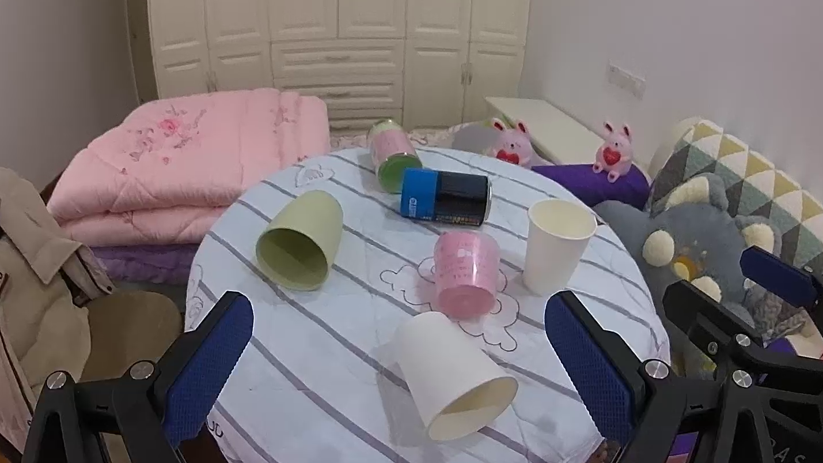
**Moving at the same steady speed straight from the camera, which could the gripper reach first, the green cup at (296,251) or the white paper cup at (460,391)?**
The white paper cup

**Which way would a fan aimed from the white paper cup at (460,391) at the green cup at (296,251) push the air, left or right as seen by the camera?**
Left

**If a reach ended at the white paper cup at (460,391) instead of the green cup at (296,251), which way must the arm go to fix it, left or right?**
Left

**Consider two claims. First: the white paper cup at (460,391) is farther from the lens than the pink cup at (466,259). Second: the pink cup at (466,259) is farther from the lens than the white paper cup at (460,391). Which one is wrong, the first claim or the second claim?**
The first claim

